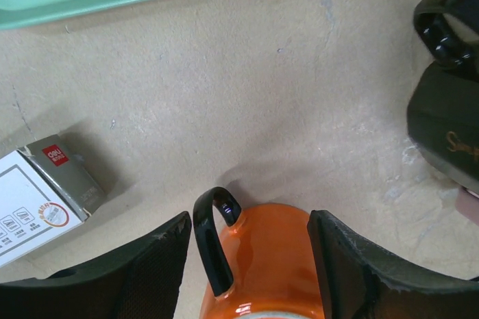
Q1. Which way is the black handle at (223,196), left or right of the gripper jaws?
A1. left

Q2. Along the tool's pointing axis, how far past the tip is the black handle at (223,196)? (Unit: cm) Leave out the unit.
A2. 3.3

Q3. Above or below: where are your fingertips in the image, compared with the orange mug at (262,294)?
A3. above

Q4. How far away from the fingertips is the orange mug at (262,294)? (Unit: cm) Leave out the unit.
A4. 3.7

